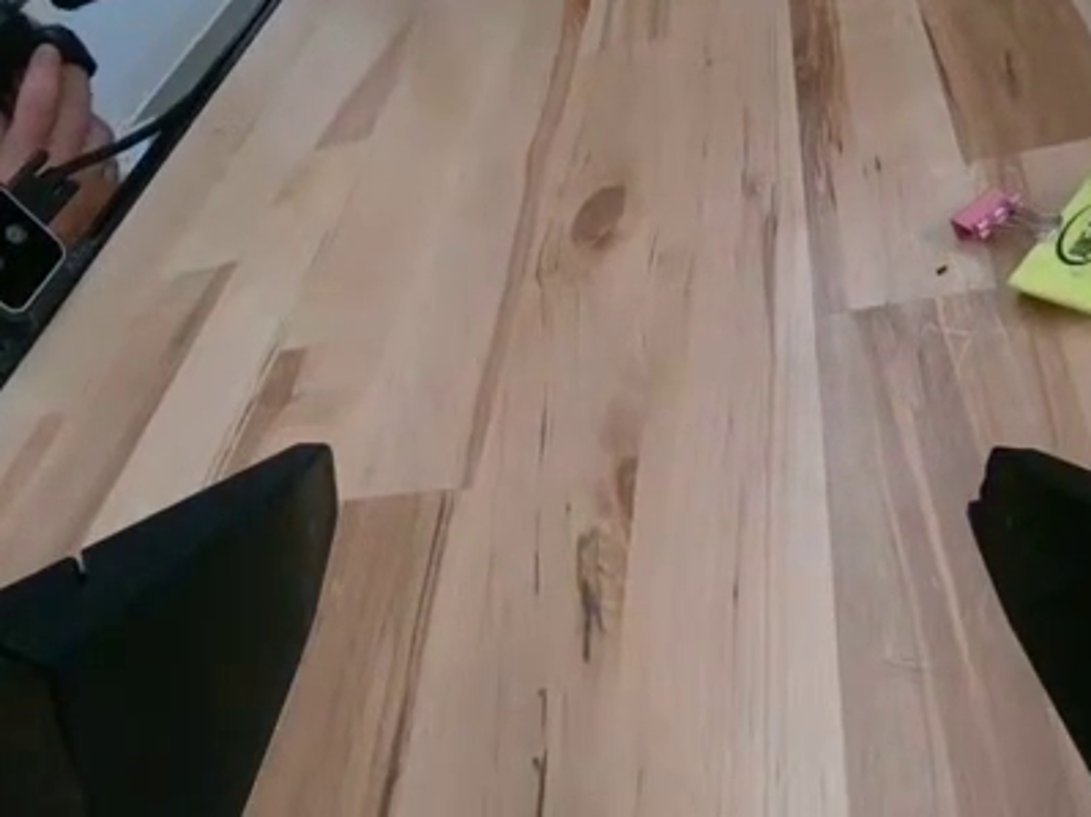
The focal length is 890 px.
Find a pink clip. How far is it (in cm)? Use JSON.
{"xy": [996, 203], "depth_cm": 22.8}
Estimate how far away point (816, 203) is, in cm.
25.8
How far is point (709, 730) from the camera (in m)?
0.168
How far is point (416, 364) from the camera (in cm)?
27.2
